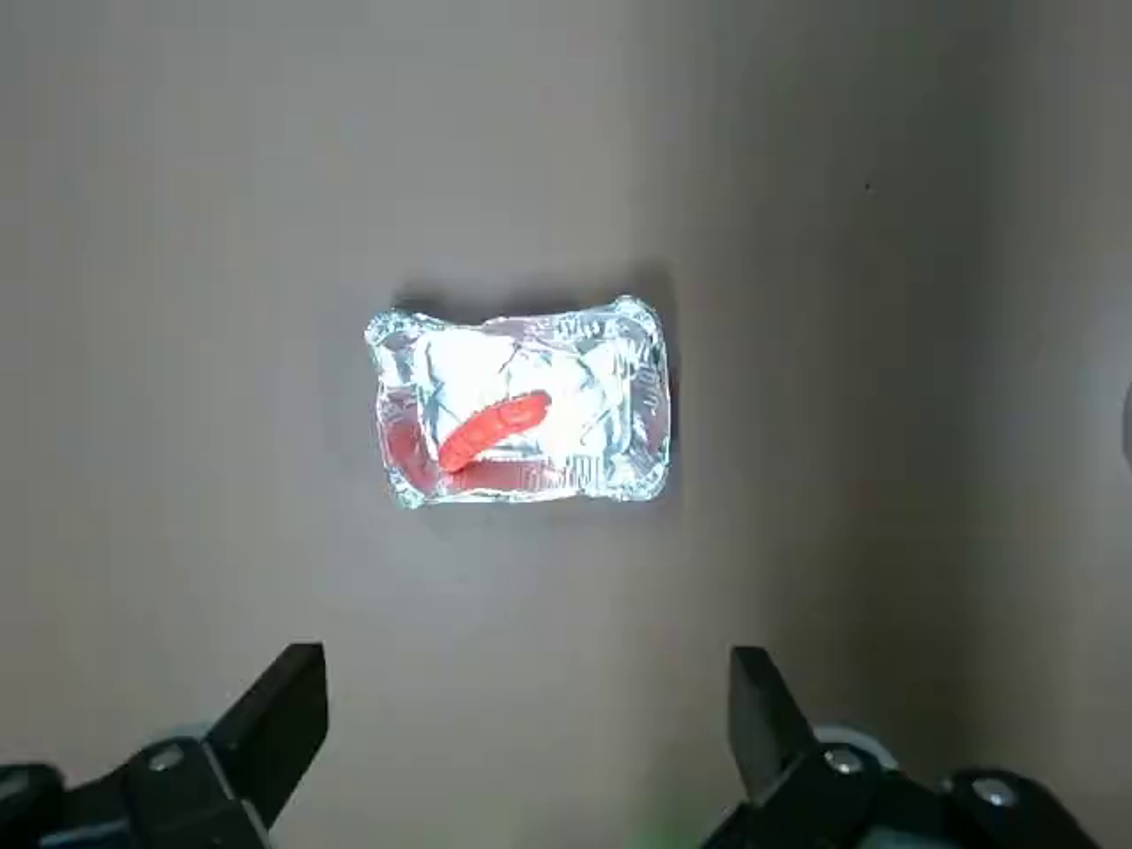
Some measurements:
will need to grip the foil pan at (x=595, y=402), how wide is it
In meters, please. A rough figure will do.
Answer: 0.14 m
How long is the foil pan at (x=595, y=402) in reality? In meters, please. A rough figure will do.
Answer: 0.23 m
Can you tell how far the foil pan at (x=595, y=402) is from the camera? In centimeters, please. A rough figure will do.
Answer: 56 cm
